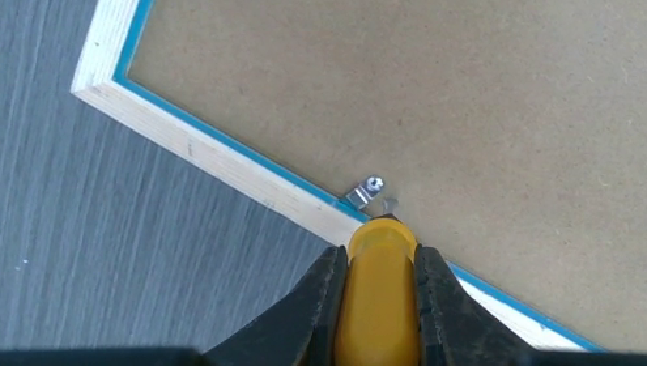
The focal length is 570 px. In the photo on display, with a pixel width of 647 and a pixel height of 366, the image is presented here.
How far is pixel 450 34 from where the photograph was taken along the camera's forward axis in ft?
0.671

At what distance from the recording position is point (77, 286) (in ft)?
0.953

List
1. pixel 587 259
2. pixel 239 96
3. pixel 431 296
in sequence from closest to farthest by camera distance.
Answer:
1. pixel 431 296
2. pixel 587 259
3. pixel 239 96

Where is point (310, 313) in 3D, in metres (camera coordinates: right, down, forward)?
(-0.002, 0.022, 0.098)

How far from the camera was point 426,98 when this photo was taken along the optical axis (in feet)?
0.698

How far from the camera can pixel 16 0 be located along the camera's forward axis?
0.260m

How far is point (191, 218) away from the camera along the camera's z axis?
0.264 m

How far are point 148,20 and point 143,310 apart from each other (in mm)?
137

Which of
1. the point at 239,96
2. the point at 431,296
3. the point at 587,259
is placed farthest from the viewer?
the point at 239,96

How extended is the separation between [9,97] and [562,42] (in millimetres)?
241

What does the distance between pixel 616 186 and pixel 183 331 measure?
20.6 centimetres

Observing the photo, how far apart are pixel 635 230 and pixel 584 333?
4.8 cm

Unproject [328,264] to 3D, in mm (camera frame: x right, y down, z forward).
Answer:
(1, 18, 128)

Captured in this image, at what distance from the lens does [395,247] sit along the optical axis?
0.439 ft

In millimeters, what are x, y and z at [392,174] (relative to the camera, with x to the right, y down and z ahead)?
(28, -3, 224)

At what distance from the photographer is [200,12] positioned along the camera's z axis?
230 millimetres

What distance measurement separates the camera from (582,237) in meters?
0.209

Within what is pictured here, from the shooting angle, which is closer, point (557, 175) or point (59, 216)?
point (557, 175)

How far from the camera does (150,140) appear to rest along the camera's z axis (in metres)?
0.260

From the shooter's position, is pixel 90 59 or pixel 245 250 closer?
pixel 90 59

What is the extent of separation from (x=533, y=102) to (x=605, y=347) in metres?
0.104

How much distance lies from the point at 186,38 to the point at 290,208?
0.080 metres

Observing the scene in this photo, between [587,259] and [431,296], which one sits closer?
[431,296]
